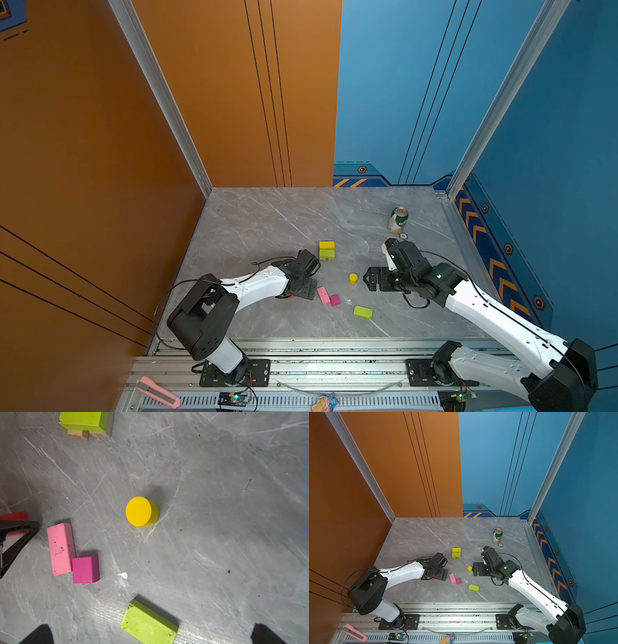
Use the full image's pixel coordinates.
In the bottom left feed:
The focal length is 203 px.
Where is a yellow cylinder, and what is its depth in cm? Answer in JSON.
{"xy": [141, 511], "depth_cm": 21.5}
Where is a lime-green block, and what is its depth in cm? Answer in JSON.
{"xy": [84, 415], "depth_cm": 24.4}
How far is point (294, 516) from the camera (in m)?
0.198
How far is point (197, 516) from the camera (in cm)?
22.7
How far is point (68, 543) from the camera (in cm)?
26.3
